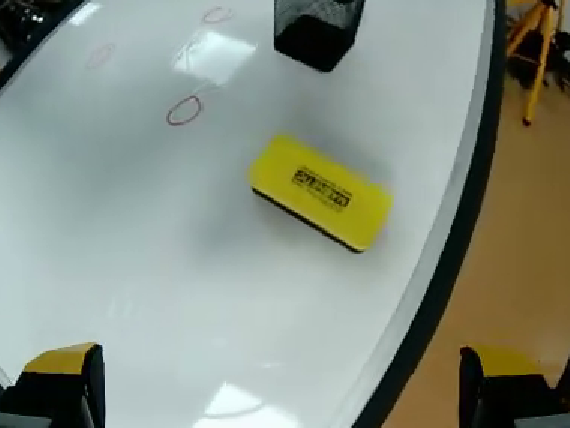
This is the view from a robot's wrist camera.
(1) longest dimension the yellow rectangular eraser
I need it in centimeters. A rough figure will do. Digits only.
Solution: 11
